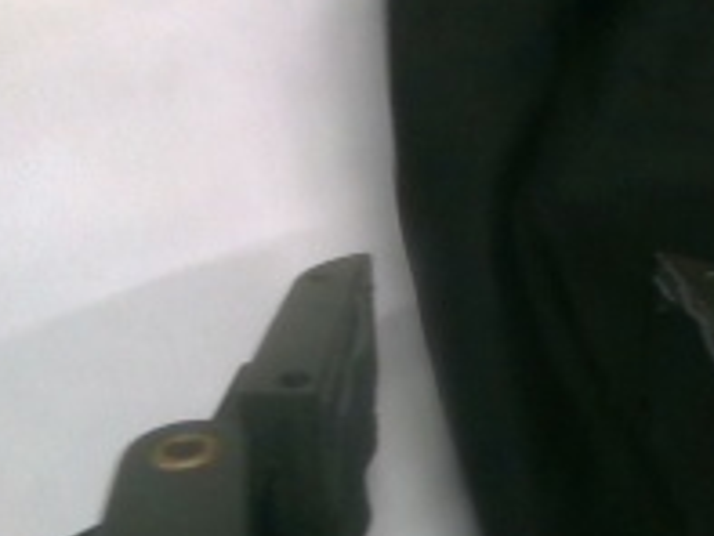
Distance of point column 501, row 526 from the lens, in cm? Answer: ~10.0 cm.
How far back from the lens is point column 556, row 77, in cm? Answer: ~14.2 cm.
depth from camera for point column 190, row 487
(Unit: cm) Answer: ~6.5 cm.
